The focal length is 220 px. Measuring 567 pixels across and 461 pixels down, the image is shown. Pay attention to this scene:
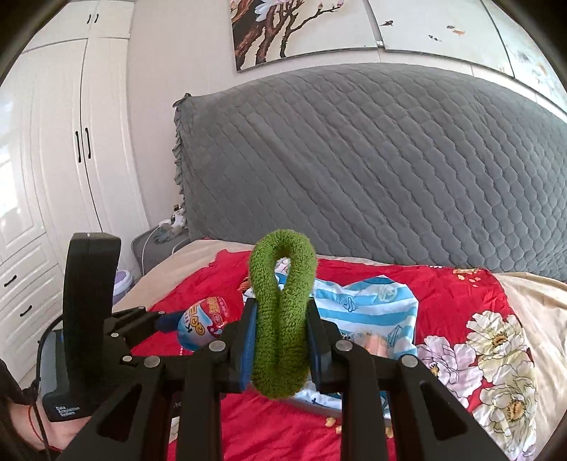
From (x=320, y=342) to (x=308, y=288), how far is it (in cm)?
3.5

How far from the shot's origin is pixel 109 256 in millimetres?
78

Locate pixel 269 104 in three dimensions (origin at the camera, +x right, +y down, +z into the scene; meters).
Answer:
(-0.038, -0.445, 0.569)

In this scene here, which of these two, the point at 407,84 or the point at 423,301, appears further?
the point at 407,84

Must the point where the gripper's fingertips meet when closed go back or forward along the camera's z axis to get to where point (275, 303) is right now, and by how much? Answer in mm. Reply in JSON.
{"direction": "back", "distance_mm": 18}

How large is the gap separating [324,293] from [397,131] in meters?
0.449

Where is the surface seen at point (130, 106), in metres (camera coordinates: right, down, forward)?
(-1.099, -1.023, 1.032)

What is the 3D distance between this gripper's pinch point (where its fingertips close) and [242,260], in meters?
0.477

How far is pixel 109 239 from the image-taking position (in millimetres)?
79

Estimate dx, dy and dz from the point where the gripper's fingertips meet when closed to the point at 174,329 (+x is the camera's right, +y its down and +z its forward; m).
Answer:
(-0.107, 0.044, 0.057)

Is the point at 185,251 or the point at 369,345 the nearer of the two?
the point at 369,345

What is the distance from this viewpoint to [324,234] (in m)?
0.626

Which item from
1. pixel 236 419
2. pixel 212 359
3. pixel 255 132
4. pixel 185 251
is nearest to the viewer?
pixel 212 359

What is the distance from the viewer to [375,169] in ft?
1.670

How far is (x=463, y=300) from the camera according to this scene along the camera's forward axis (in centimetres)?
31.6

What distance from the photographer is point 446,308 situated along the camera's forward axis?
319 millimetres

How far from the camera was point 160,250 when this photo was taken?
35.67 inches

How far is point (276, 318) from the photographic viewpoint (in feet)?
0.349

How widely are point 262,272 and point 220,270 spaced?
1.558 ft

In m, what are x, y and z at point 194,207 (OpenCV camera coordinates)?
(-0.349, -0.160, 0.809)

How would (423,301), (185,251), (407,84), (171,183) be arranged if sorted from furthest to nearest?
(171,183), (185,251), (407,84), (423,301)

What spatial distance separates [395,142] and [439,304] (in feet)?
1.325

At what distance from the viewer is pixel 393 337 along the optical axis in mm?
304

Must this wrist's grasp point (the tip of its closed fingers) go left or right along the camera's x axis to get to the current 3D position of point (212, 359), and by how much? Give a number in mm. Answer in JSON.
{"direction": "left", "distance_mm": 27}

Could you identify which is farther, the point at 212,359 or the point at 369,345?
the point at 369,345

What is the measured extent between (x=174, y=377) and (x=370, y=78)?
2.275 ft

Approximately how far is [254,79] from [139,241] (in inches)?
38.52
